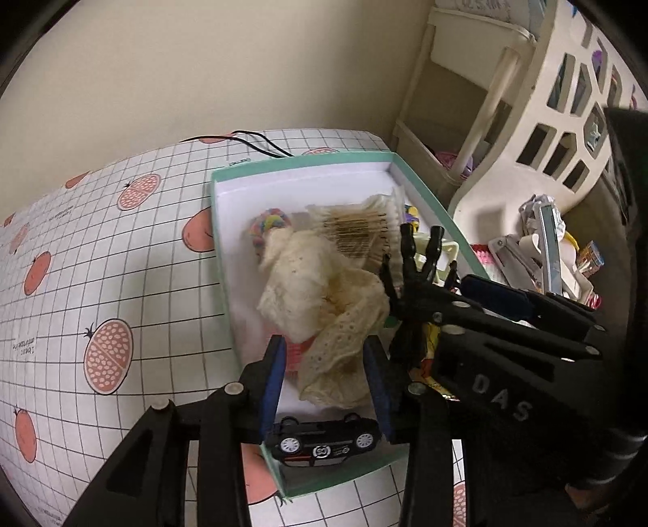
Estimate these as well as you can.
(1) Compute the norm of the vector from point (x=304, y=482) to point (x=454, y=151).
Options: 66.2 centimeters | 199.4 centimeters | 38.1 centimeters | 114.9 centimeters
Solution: 66.2 centimeters
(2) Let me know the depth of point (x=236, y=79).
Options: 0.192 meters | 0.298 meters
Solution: 0.298 meters
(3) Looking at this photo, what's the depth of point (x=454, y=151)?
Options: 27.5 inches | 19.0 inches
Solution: 19.0 inches
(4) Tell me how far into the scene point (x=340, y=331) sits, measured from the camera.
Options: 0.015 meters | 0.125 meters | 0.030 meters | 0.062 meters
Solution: 0.125 meters
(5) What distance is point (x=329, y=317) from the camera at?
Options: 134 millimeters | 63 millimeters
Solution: 134 millimeters
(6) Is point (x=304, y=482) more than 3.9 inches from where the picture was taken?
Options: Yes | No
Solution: Yes
